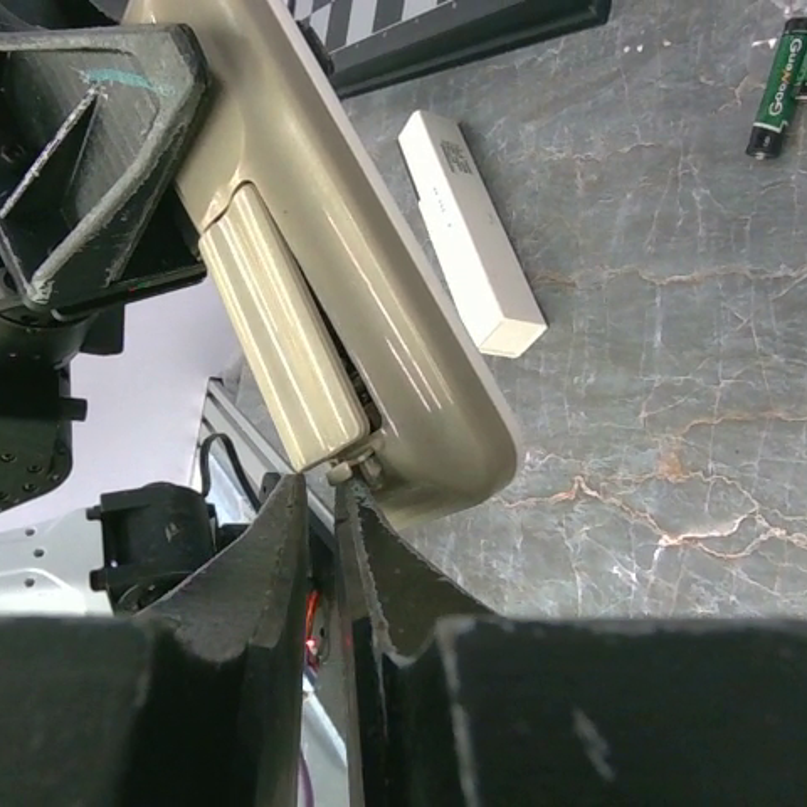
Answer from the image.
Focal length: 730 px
the battery @ (x=775, y=108) approach depth from the jaw tips (m):
0.14
the battery @ (x=775, y=108) left or right of hand:
right
